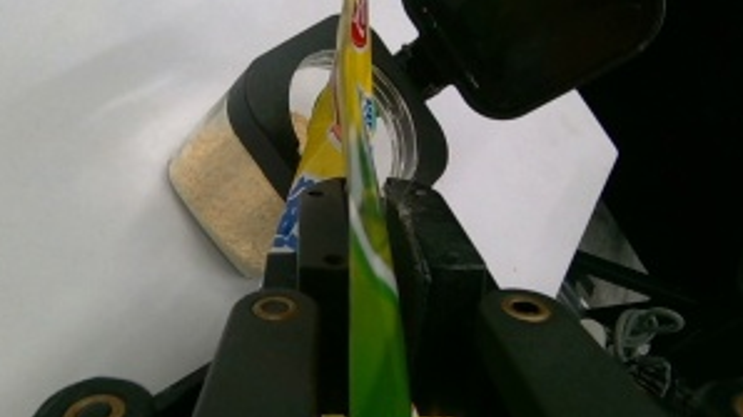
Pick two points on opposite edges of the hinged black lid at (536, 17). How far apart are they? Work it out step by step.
Real span ≈ 8.3 cm
Opposite edges: (412, 17), (661, 17)
Apparent span = 661 − 412 = 249 px
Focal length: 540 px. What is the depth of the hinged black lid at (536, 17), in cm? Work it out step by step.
Distance from the camera = focal length × real span ÷ apparent span = 540 × 8.3 ÷ 249 = 18.0 cm
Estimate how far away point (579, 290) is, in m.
1.503
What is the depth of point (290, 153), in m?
0.173
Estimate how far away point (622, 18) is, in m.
0.175
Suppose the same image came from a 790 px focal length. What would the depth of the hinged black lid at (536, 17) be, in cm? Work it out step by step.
Distance from the camera = focal length × real span ÷ apparent span = 790 × 8.3 ÷ 249 = 26.3 cm
